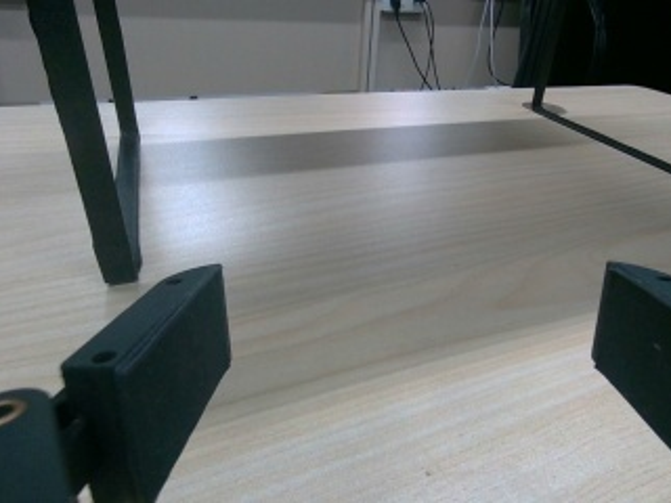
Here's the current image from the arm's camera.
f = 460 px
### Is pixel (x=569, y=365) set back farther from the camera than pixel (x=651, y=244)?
no

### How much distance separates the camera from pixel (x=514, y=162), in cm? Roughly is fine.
28 centimetres

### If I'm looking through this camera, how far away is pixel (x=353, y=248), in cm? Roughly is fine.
19 centimetres

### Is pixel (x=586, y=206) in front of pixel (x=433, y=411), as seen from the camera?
no

